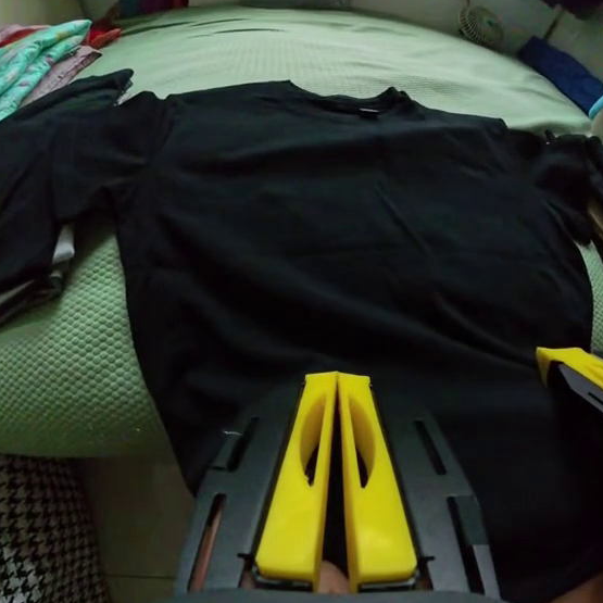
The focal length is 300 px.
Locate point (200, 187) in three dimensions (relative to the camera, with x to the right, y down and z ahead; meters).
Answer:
(-0.099, -0.115, 0.294)

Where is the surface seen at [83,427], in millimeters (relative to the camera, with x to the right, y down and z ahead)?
(-201, 95, 222)

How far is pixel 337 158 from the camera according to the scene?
12.70 inches

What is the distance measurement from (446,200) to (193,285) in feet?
0.865

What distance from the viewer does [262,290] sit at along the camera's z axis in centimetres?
24.4

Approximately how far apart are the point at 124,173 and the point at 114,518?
2.274ft

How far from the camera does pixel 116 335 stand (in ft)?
0.780

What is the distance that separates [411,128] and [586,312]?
11.94 inches

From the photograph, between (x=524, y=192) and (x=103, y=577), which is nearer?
(x=524, y=192)

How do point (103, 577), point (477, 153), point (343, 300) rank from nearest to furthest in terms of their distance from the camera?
point (343, 300) < point (477, 153) < point (103, 577)

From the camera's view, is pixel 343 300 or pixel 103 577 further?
pixel 103 577

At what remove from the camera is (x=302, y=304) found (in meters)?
0.238

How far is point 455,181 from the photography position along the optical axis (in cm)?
32.6

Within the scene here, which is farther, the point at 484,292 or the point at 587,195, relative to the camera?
the point at 587,195

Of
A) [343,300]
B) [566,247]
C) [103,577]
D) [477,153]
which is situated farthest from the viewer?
[103,577]

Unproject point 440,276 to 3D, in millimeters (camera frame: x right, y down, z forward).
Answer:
(120, -27, 255)

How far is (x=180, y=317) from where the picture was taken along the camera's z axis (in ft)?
0.772

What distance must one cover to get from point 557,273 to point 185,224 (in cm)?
37.9

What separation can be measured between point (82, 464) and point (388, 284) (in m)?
0.771

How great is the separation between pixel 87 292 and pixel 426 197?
0.339 metres

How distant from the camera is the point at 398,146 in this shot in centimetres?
34.1

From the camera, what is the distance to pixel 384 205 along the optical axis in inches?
11.55

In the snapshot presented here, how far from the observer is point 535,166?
1.230ft
